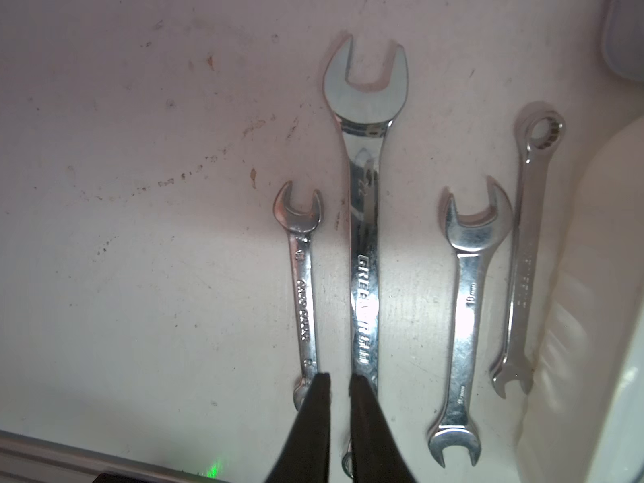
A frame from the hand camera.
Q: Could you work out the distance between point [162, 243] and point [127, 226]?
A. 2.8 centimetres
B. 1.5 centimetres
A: A. 2.8 centimetres
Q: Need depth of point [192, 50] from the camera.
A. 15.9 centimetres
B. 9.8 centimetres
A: A. 15.9 centimetres
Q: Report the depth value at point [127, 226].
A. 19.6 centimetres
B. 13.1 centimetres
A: A. 19.6 centimetres
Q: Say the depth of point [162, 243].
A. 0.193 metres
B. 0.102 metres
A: A. 0.193 metres
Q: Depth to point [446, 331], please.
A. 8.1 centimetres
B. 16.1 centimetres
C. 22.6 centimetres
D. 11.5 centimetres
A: B. 16.1 centimetres
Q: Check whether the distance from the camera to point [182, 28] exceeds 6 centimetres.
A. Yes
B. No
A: A. Yes
